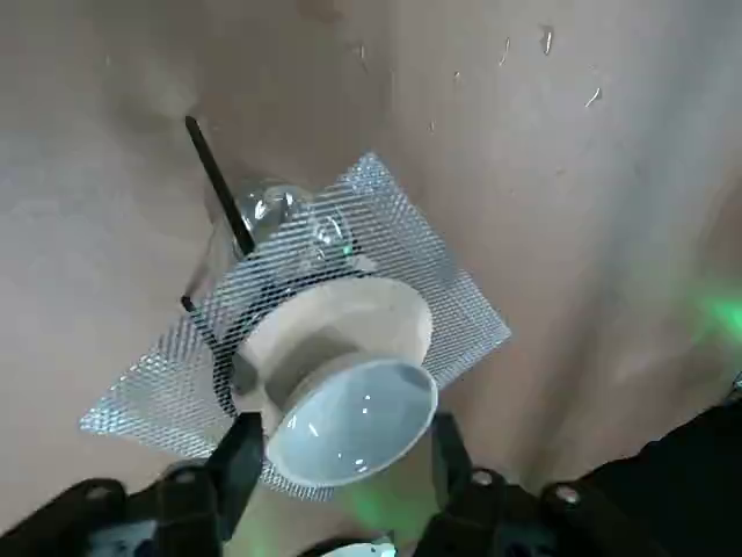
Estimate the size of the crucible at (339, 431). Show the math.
Real span ≈ 5.9 cm
Opposite edges: (292, 479), (408, 363)
Apparent span = √((408 − 292)² + (479 − 363)²) = 164 px
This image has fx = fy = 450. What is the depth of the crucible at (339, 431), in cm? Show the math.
Depth = focal length × real span ÷ apparent span = 450 × 5.9 ÷ 164 = 16.2 cm
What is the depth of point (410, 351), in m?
0.172
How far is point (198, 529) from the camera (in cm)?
7.9
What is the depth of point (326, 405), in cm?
14.6
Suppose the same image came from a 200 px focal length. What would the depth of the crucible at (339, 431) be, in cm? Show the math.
Depth = focal length × real span ÷ apparent span = 200 × 5.9 ÷ 164 = 7.2 cm
